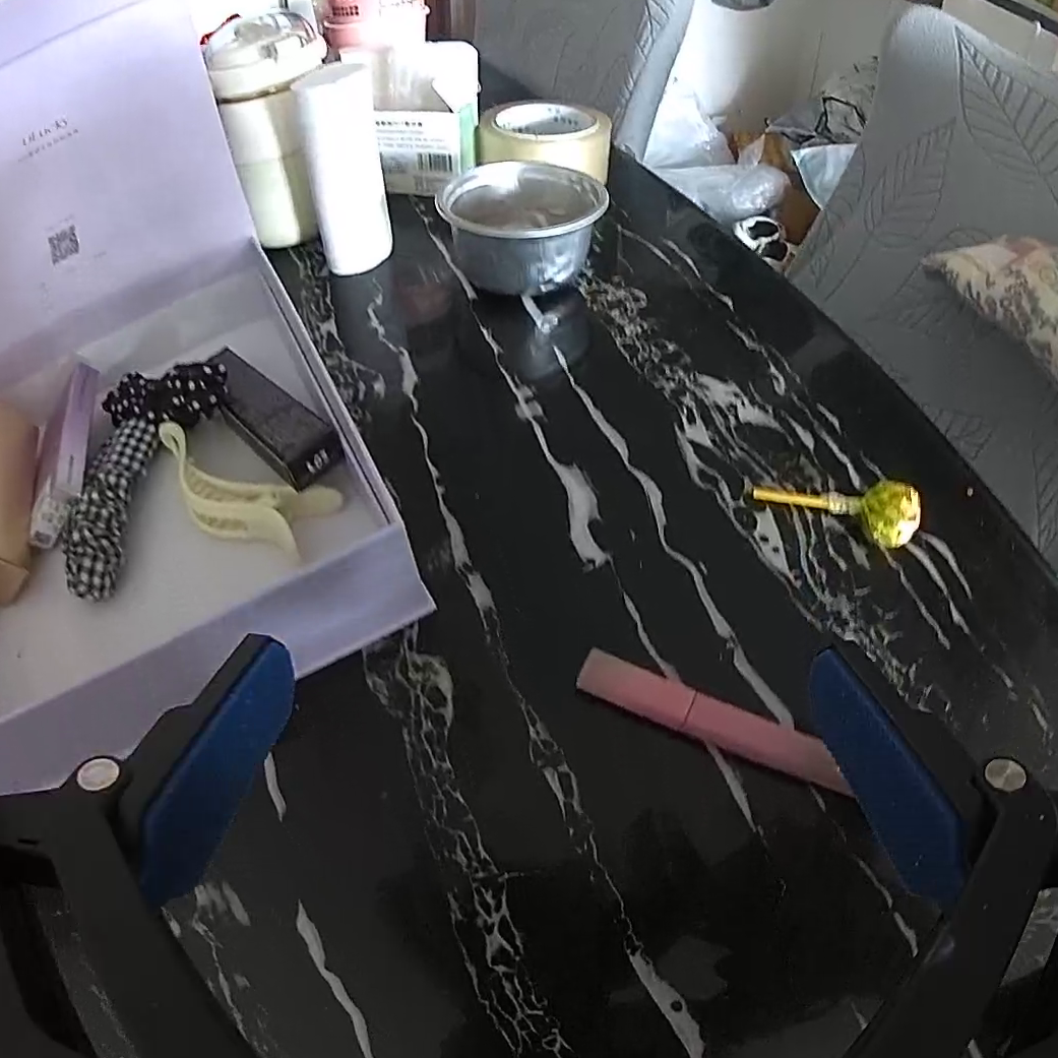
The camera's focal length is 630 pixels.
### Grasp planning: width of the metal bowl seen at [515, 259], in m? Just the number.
0.075

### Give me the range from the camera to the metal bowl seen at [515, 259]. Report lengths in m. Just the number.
0.322

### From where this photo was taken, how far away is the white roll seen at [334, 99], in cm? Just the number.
28.8

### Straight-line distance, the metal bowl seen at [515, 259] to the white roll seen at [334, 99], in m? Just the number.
0.139

